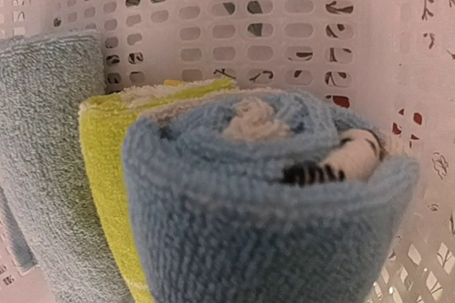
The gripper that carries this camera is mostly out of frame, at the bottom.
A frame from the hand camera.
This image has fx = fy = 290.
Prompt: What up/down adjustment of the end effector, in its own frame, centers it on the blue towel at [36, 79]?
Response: up 0.073 metres

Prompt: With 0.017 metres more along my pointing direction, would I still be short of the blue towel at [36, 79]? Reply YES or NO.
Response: YES

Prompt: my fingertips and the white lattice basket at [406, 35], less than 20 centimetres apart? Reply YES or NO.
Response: YES

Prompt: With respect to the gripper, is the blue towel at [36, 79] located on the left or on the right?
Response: left

